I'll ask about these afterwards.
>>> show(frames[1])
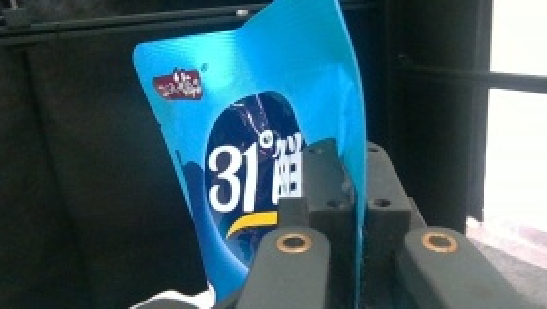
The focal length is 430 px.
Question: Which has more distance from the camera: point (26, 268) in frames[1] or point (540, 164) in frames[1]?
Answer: Point (540, 164) in frames[1]

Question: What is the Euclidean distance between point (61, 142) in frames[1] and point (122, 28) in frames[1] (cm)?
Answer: Approx. 31.5 cm

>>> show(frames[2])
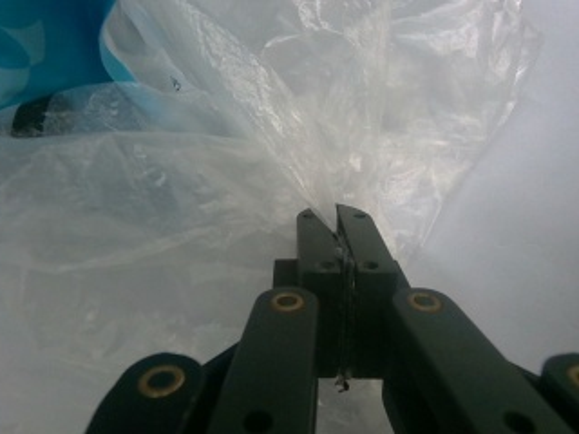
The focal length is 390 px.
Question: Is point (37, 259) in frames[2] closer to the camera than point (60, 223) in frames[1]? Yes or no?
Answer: Yes

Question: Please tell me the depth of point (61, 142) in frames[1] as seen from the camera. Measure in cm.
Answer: Approx. 107.9 cm

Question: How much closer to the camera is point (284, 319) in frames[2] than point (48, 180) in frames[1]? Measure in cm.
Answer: 102.3 cm

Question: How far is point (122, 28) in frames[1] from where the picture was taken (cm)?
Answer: Approx. 105.2 cm

